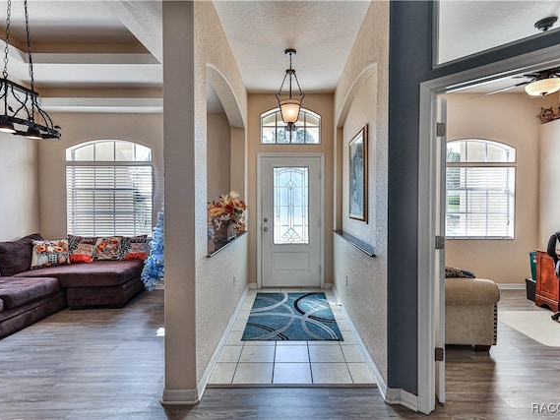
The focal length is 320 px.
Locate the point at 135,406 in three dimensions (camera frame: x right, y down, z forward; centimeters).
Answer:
(-101, 138, 229)

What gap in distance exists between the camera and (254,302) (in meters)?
4.63

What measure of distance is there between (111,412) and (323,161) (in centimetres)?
416

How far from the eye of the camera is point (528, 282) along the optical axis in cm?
457

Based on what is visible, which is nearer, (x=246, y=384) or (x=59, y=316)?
(x=246, y=384)

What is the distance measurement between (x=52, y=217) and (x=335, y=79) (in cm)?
501

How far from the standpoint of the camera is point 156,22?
2.82 meters

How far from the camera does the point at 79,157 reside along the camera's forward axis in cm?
551

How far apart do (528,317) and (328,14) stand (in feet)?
13.7

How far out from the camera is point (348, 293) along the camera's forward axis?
3.84 meters

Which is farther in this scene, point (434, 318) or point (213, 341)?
point (213, 341)

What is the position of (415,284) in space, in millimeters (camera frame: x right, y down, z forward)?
(937, 515, 2194)

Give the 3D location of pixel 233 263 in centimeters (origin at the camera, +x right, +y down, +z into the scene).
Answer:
(-56, 65, 397)

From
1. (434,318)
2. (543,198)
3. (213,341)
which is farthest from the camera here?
(543,198)

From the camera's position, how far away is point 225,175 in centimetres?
552

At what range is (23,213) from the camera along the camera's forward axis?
509cm

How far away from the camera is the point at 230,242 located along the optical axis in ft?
12.0

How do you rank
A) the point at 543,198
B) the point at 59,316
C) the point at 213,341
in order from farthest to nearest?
the point at 543,198 → the point at 59,316 → the point at 213,341

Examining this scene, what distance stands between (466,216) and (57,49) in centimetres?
623

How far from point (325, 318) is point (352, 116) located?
8.47 ft

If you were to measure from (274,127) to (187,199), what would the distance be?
3390 millimetres

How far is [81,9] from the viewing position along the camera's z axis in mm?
3136

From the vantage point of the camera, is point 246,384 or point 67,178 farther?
point 67,178
